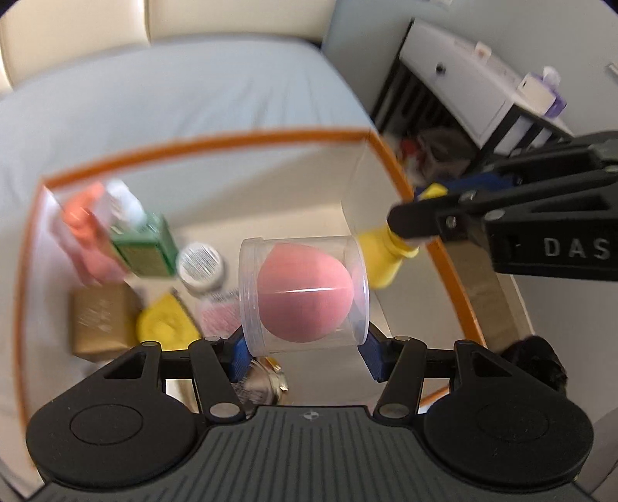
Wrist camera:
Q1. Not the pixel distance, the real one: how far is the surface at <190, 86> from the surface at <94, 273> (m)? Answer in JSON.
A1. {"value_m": 0.355}

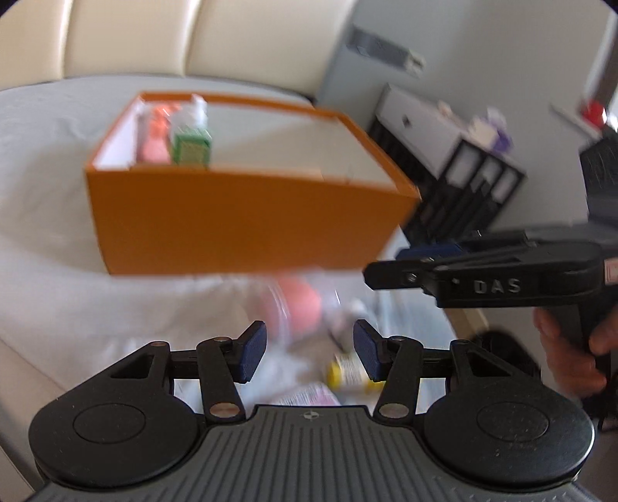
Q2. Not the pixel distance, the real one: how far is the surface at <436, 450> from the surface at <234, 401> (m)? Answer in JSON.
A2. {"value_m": 0.049}

